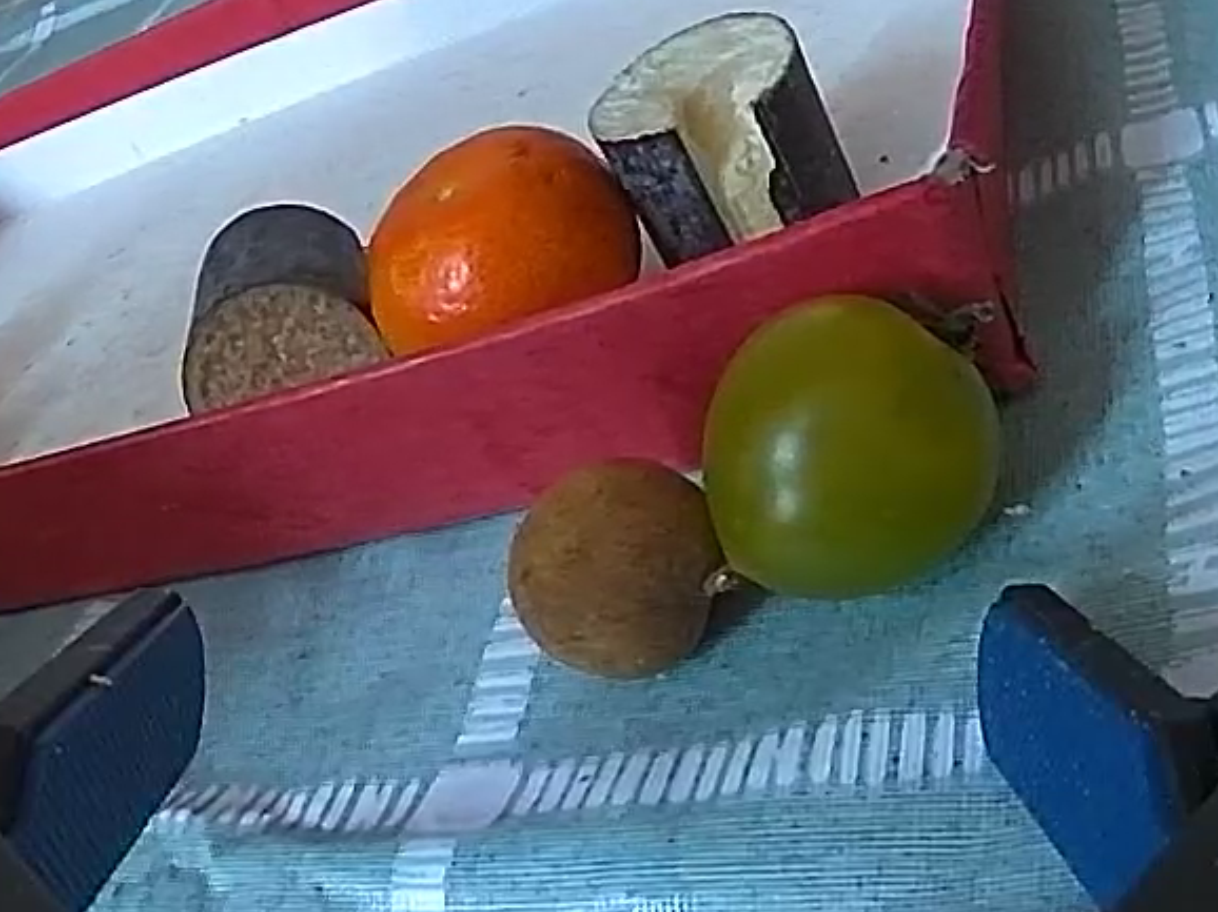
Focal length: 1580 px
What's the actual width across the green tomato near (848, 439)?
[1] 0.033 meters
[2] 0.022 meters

1

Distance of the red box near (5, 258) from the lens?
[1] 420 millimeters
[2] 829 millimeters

1

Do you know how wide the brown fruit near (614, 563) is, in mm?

25 millimeters

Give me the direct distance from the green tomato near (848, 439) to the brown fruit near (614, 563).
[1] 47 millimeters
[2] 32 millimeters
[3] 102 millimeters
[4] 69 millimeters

2

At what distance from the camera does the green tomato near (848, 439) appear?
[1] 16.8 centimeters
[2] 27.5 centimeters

1

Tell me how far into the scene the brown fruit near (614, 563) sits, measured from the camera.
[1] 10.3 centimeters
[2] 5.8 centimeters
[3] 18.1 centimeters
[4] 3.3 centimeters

3

